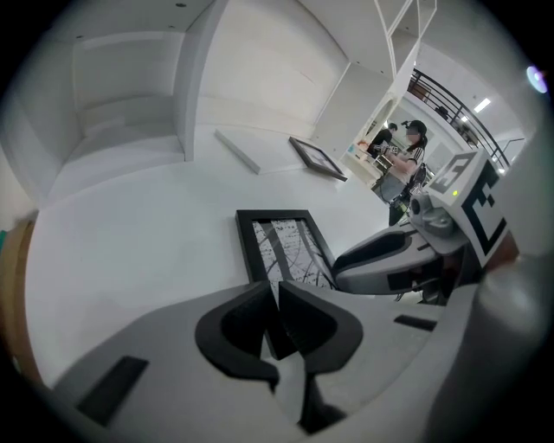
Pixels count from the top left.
Measured from the camera, the farther of the spot at pixel (162,182) and the spot at pixel (316,137) is the spot at pixel (316,137).
From the camera's viewpoint, the farther of the spot at pixel (309,157) and the spot at pixel (318,304) is the spot at pixel (309,157).
Between the spot at pixel (265,186) and the spot at pixel (218,109), the distance is 34.1 cm.
Measured point to point, the spot at pixel (212,209) and the spot at pixel (316,137) are 78.6 cm apart.
The spot at pixel (265,186) sits 22.2 cm from the camera.
Seen from the camera, the spot at pixel (212,209) lies at a depth of 15.2 cm.
